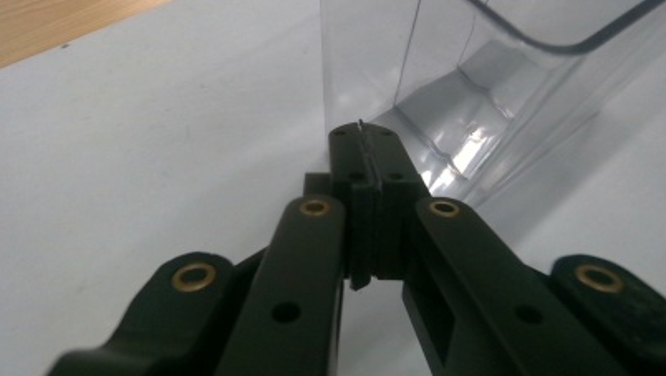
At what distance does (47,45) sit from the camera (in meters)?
0.195

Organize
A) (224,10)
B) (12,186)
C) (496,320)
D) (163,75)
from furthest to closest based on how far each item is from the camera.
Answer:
1. (224,10)
2. (163,75)
3. (12,186)
4. (496,320)

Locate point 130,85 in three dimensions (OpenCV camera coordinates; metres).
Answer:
(-0.100, -0.051, 0.176)

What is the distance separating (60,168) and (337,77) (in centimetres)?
13.2

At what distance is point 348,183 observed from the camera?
3.46 inches

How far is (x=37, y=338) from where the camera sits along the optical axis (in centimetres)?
12.3

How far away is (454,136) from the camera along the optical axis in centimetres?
16.9

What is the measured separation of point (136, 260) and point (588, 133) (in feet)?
0.658

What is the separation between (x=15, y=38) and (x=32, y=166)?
9.7 cm

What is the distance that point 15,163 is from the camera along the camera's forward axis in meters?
0.155

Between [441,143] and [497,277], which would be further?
[441,143]

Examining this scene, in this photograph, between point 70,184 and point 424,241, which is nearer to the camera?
point 424,241

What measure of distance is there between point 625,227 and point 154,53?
231 mm

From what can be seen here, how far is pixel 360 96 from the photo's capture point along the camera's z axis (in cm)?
17.7

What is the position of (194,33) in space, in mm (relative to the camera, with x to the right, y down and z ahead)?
(-75, -83, 192)

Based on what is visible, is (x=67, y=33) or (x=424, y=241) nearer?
(x=424, y=241)

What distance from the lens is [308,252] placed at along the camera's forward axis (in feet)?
0.221

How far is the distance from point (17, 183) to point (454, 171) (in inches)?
7.42

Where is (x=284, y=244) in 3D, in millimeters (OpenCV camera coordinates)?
(-9, 11, 69)

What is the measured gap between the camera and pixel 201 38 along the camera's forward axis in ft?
0.626

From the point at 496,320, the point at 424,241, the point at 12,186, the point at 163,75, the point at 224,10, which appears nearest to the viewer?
the point at 496,320

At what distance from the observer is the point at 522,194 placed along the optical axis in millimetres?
148

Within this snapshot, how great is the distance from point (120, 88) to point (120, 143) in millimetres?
33
